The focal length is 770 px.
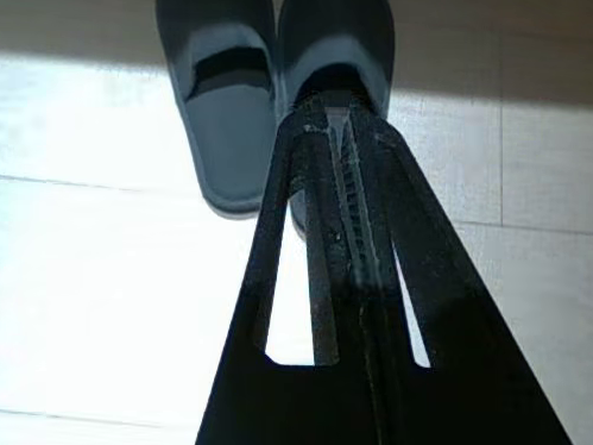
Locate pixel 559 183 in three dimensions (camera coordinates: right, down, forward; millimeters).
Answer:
(239, -36, 707)

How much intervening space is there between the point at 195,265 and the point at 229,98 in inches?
6.06

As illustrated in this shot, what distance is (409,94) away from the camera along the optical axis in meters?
0.721

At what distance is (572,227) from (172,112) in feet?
1.235

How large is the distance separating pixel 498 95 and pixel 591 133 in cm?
9.3

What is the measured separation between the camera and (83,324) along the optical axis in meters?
0.649

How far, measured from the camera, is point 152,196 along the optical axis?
0.680m

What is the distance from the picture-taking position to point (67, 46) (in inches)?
27.98

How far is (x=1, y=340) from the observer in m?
0.642

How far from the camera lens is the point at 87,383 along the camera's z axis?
2.093ft

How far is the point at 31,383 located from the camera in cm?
63.5

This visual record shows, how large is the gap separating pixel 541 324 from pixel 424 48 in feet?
0.904

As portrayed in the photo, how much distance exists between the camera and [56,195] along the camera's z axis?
676 mm

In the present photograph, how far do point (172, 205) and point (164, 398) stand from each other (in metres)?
0.163

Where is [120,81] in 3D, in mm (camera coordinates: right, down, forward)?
(-165, -132, 706)

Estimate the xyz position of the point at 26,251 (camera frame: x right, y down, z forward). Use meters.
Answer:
(-0.233, 0.024, 0.661)

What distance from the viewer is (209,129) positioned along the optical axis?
2.252ft
